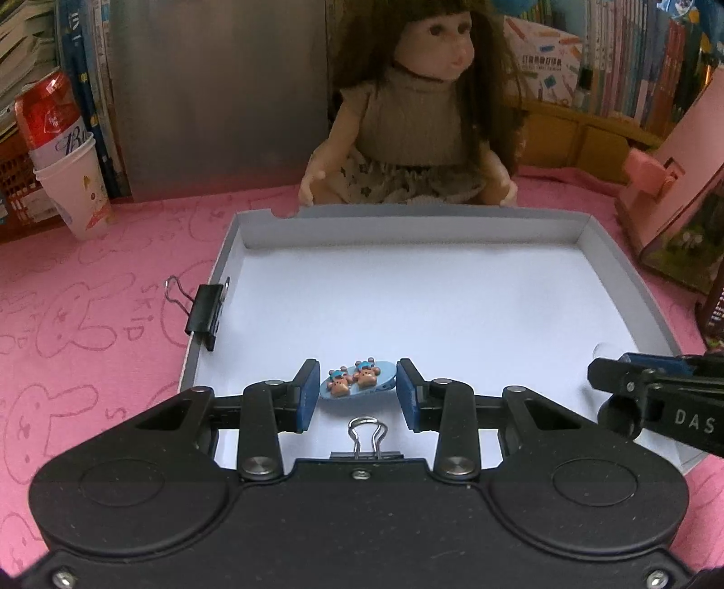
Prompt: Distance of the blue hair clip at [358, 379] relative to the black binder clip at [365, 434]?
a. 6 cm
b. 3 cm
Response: b. 3 cm

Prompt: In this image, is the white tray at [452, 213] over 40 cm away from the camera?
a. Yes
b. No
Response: b. No

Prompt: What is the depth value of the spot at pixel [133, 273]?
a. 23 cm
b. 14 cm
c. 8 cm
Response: a. 23 cm

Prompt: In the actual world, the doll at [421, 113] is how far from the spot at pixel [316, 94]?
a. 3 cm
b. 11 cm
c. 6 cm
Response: b. 11 cm

